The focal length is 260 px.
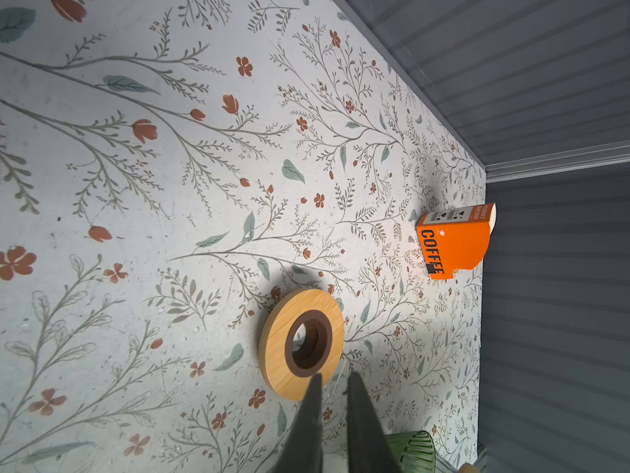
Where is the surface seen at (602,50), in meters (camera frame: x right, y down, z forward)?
(0.438, -0.265, 0.370)

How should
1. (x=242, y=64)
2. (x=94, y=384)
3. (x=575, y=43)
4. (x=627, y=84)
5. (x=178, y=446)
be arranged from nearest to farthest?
(x=94, y=384), (x=178, y=446), (x=242, y=64), (x=575, y=43), (x=627, y=84)

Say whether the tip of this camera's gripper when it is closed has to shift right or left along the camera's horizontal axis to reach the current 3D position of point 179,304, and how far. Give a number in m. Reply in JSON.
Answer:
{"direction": "left", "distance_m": 0.112}

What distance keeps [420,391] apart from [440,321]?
0.131 meters

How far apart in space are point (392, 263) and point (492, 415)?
0.619 meters

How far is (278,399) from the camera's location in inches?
10.83

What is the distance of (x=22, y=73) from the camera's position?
6.55 inches

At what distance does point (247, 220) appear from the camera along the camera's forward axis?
255 millimetres

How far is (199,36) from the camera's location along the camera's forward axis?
229 millimetres

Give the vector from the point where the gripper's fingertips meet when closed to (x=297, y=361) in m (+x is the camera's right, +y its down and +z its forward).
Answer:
(-0.023, 0.066, 0.174)

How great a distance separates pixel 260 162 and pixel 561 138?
28.79 inches

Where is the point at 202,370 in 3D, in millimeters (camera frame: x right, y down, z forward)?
(-92, 104, 227)

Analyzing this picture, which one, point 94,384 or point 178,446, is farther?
point 178,446

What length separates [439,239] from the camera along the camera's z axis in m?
0.433

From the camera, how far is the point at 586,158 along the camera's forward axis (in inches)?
24.01

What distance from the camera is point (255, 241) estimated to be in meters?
0.259

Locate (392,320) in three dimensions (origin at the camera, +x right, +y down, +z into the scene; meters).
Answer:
(0.123, 0.123, 0.407)

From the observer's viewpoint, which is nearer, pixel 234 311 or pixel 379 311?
pixel 234 311

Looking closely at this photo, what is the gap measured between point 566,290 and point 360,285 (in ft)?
2.027

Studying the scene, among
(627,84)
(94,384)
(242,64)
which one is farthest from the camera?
(627,84)

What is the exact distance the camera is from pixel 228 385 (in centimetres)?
24.1

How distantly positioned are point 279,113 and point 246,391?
257 mm

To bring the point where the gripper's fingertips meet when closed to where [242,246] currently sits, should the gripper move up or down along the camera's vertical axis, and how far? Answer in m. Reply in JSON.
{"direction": "up", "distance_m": 0.042}

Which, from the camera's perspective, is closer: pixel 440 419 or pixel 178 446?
pixel 178 446

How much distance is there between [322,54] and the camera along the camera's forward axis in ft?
1.046

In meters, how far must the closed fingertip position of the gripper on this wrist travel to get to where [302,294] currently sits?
0.170

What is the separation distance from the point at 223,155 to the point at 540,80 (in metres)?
0.559
